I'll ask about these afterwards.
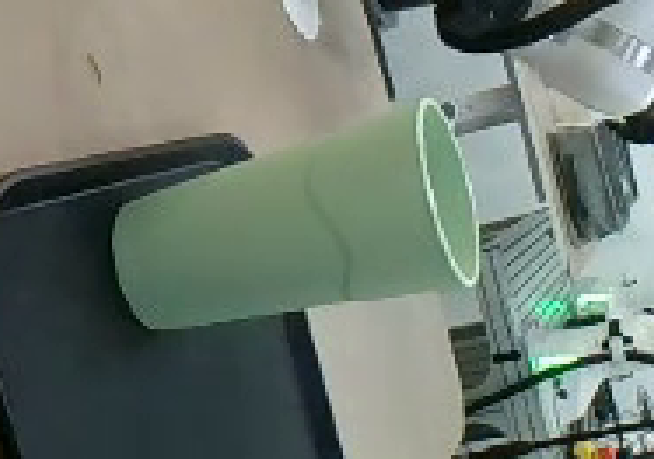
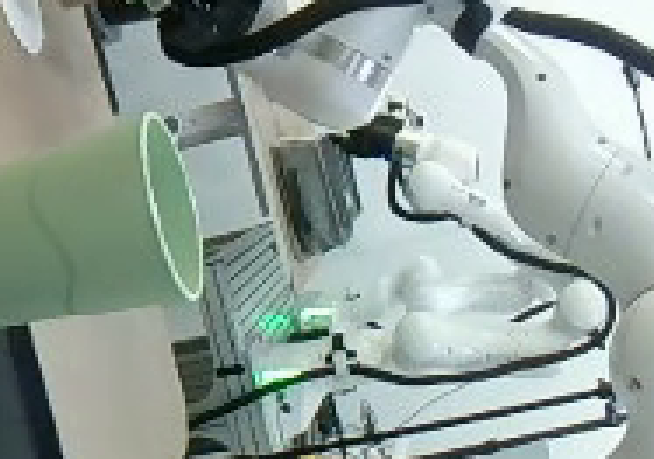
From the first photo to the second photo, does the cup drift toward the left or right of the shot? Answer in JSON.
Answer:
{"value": "left"}
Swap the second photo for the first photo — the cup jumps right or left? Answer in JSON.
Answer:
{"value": "right"}
